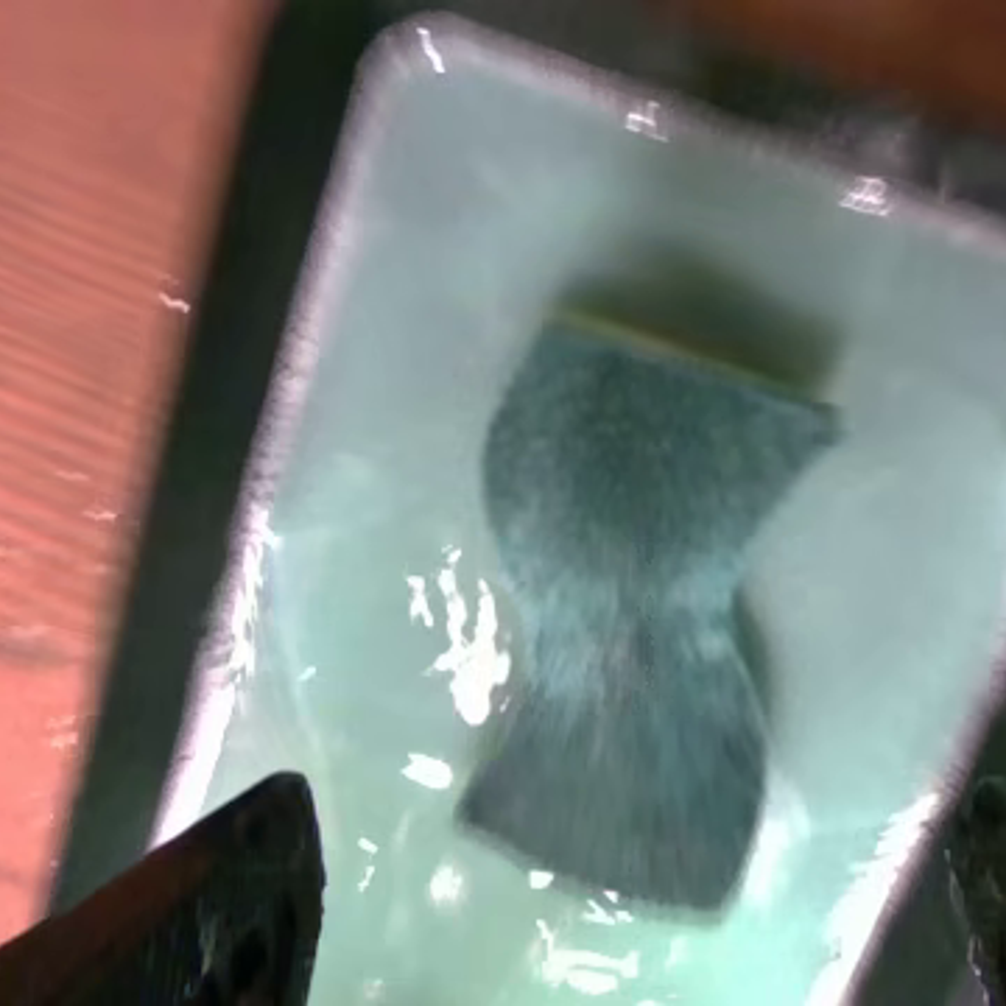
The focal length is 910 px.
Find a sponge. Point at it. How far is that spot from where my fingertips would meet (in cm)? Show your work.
Where the fingertips would meet: at (628, 825), depth ≈ 9.5 cm
Sponge: at (646, 602), depth ≈ 18.5 cm
Ahead = object depth - fingertip depth = 18.5 - 9.5 = 9.0 cm
Right of the fingertips ≈ 0.3 cm
Down from the fingertips ≈ -1.4 cm
Distance = sqrt(ahead^2 + right^2 + down^2) = sqrt(9.0^2 + 0.3^2 + (-1.4)^2) = 9.1 cm
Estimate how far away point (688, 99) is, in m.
0.186
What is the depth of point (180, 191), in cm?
20.1
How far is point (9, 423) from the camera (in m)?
0.214
